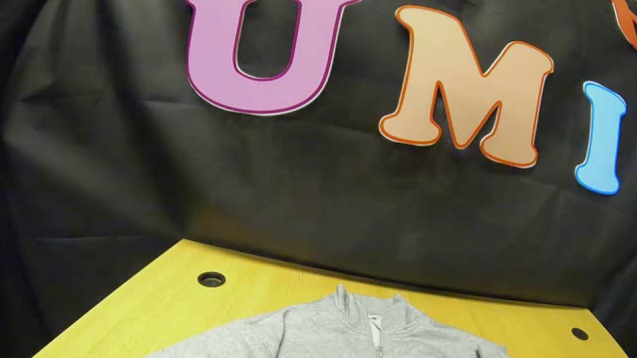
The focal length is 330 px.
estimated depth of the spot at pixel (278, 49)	0.53 meters.
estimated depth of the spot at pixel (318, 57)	0.52 meters.
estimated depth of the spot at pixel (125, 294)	0.44 meters.
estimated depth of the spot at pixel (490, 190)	0.52 meters.
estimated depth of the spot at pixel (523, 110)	0.49 meters.
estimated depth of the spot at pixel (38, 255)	0.52 meters.
